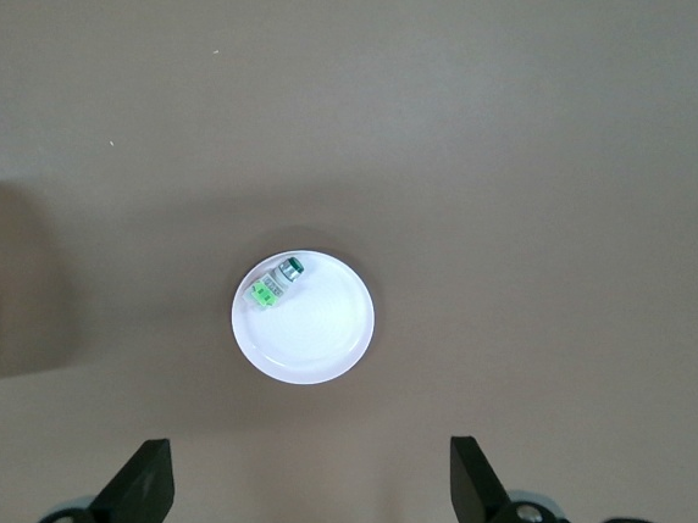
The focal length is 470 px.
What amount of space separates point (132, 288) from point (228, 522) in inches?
15.32

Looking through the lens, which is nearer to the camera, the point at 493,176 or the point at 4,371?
the point at 493,176

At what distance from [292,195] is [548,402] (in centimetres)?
46.1

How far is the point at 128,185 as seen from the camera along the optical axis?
583 millimetres

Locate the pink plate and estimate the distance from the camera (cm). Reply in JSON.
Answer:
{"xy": [321, 334], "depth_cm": 63.1}

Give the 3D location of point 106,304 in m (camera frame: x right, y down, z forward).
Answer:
(-0.322, 0.057, 0.618)

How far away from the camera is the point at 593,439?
2.248ft

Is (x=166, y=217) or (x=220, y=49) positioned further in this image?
(x=166, y=217)

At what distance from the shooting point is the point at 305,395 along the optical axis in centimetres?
65.7

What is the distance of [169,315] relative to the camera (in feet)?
2.05

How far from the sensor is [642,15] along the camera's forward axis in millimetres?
552

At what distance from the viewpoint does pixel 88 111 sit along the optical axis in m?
0.56

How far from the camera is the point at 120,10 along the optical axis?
21.12 inches

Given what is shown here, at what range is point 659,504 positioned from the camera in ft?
2.35

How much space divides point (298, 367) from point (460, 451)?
521mm

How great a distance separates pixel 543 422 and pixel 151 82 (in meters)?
0.69

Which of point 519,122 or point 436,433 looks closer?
point 519,122

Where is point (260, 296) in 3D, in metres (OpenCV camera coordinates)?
(-0.111, 0.044, 0.589)
